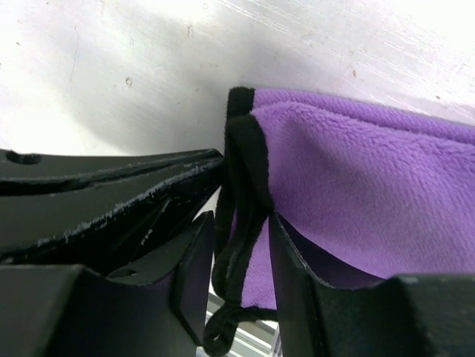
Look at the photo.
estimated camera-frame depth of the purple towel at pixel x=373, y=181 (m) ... 0.11
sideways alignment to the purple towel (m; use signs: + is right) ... 0.05
